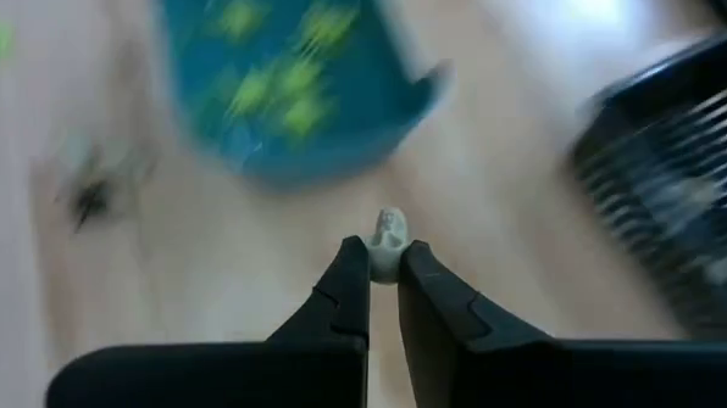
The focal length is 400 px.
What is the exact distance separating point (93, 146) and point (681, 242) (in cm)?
30.0

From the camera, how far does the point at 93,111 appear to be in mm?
202

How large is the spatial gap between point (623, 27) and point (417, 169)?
0.546 feet

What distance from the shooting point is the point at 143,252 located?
184 millimetres

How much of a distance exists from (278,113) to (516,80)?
0.445ft

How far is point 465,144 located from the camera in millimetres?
213

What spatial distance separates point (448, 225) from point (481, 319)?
0.443 ft

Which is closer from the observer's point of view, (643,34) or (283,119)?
(283,119)

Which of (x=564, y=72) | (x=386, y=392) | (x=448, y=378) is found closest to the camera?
(x=448, y=378)

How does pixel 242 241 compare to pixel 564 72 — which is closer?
pixel 242 241

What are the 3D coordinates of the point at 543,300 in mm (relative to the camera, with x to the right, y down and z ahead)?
(86, 46, 192)

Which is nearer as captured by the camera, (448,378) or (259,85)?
(448,378)

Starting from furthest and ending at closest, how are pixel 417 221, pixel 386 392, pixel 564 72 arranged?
pixel 564 72
pixel 417 221
pixel 386 392

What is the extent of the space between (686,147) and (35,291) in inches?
13.00

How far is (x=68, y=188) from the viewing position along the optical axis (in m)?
0.189

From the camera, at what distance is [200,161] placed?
19.9 centimetres

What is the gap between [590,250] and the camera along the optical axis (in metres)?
0.201

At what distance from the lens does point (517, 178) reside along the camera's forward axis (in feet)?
0.686

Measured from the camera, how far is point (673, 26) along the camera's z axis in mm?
247

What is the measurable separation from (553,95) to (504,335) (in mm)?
203

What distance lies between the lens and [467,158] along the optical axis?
21.0 centimetres

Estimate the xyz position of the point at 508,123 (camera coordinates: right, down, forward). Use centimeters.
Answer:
(7.9, -4.4, 21.8)

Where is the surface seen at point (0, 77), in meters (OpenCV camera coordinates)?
(-0.191, -0.067, 0.204)
